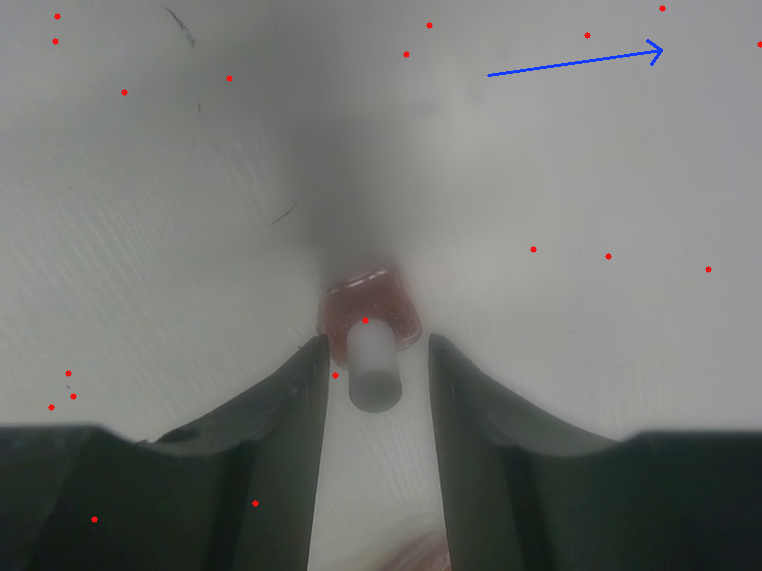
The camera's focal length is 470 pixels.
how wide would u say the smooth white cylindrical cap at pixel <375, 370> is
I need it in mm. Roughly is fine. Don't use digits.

Fifteen millimetres.

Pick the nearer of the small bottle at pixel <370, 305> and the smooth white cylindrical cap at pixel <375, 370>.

The smooth white cylindrical cap.

